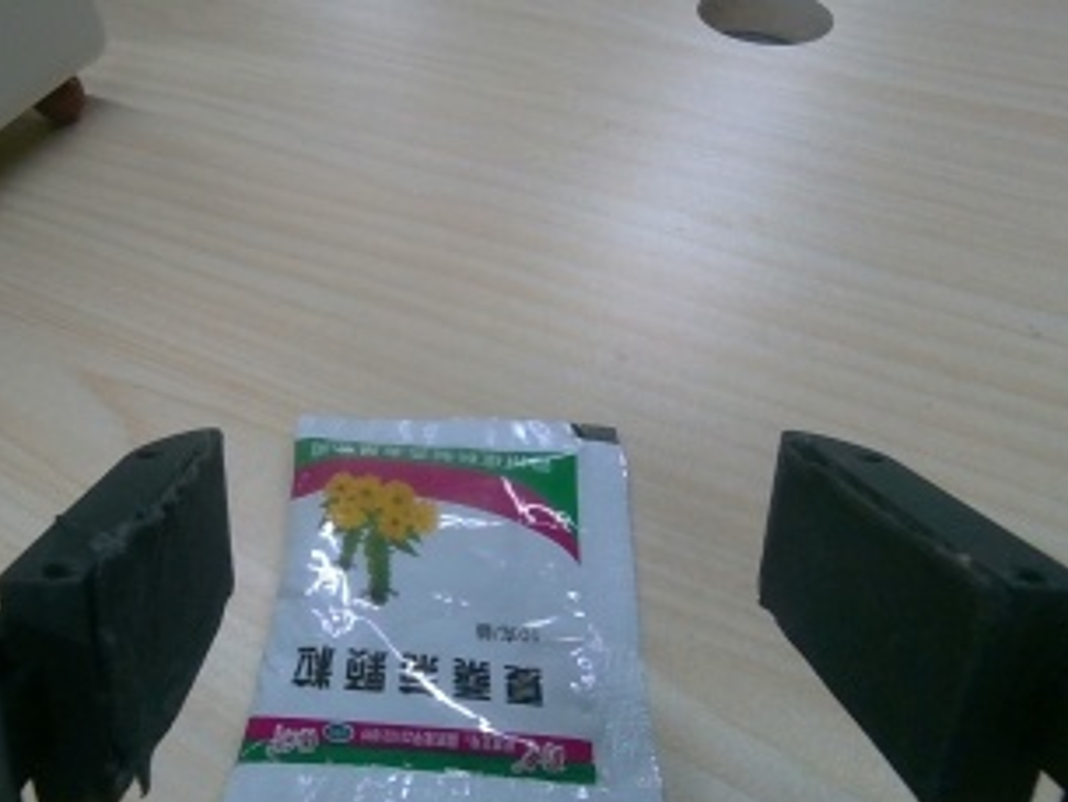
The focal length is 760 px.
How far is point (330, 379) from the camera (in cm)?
18.2
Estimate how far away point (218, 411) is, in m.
0.18
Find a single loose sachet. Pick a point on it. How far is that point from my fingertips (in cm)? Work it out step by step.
Where the fingertips would meet: pixel (486, 464), depth: about 11.2 cm
Single loose sachet: pixel (446, 614), depth: about 13.6 cm
Ahead = object depth - fingertip depth = 13.6 - 11.2 = 2.4 cm
Right of the fingertips: about -0.5 cm
Down from the fingertips: about 2.8 cm
Distance = sqrt(ahead^2 + right^2 + down^2) = sqrt(2.4^2 + (-0.5)^2 + 2.8^2) = 3.7 cm
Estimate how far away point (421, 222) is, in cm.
21.8
